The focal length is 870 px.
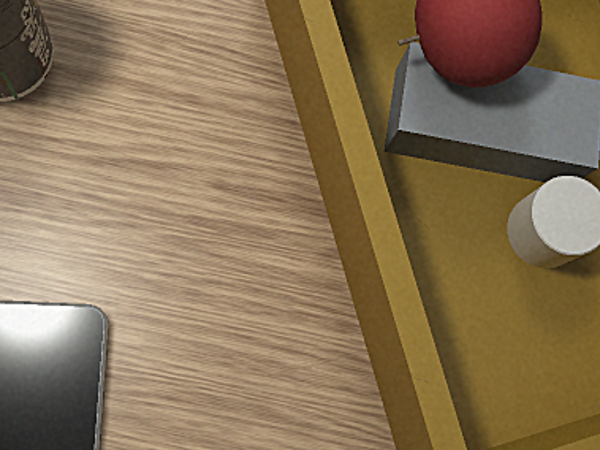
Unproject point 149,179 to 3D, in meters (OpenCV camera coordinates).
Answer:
(-0.077, -0.023, 0.450)

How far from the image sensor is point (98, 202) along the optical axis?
1.458 feet

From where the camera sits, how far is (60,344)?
1.373 ft

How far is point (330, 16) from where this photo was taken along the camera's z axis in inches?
15.70

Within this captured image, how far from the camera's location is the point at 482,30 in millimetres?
385

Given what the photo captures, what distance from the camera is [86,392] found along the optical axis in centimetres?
41.5

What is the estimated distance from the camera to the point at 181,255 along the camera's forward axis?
44.3 centimetres

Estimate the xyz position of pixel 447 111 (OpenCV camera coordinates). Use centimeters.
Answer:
(7.3, -5.6, 43.5)

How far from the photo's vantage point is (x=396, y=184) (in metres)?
0.460

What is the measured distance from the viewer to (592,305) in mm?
457

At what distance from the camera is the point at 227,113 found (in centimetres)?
46.2

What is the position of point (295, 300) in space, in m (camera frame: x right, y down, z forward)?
(-0.002, 0.038, 0.444)

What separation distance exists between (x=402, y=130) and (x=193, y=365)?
0.507 ft
